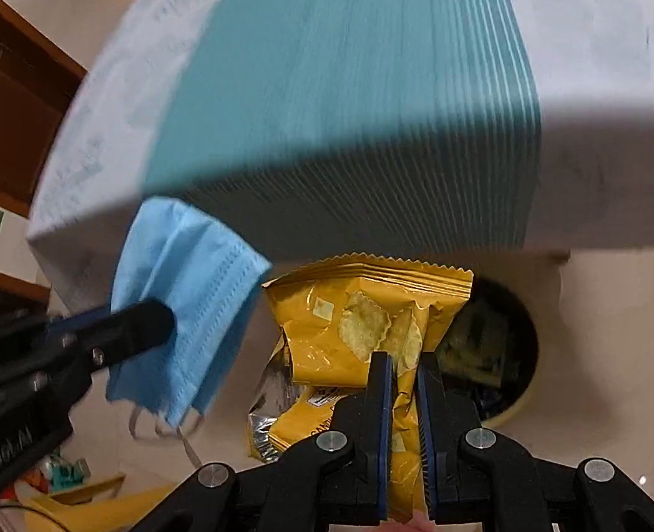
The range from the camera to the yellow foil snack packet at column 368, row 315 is 11.7 cm.
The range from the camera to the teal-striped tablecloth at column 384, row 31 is 19.8 cm.
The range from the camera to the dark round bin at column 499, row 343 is 59.0 cm.
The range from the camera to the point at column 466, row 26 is 17.6 cm.
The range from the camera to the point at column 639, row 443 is 55.4 cm.
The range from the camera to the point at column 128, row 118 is 29.3 cm.
